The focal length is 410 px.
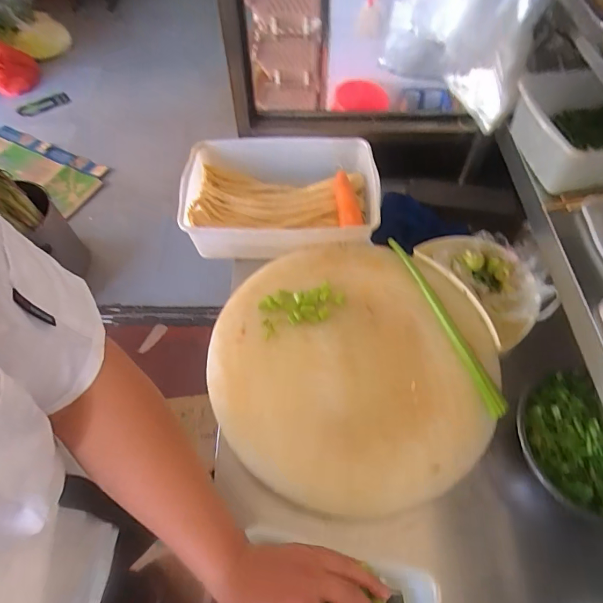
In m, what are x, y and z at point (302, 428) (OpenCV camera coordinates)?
(0.001, 0.195, 0.630)

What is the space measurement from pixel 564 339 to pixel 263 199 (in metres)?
0.66

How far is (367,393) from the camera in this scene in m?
0.65

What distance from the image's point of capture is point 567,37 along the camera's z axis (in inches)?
29.95

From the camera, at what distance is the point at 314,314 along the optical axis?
2.306 feet

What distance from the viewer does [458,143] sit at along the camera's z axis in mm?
963

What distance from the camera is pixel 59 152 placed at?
2.19 meters

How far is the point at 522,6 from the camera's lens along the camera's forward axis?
64.3cm

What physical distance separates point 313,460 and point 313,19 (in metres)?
2.61

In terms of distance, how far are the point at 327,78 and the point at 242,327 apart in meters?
2.01

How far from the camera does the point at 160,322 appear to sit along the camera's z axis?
172.1cm

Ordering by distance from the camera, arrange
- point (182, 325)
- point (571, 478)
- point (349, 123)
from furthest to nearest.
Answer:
1. point (182, 325)
2. point (349, 123)
3. point (571, 478)

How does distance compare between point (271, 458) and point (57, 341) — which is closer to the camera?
point (57, 341)

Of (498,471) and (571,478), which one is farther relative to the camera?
(498,471)

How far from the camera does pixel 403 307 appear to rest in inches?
28.85

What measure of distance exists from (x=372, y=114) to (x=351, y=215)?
263 mm

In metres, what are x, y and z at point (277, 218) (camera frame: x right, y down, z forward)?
(-0.048, -0.170, 0.853)

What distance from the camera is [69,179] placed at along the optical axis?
2.12 m

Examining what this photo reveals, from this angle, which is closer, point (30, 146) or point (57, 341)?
point (57, 341)

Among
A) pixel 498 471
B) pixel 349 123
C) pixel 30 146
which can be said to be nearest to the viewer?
pixel 498 471

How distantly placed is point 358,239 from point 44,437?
1.934 feet

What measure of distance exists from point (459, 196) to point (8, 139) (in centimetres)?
242.4

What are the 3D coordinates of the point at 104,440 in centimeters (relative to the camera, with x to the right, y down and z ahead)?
(-18.7, 13.3, 39.4)
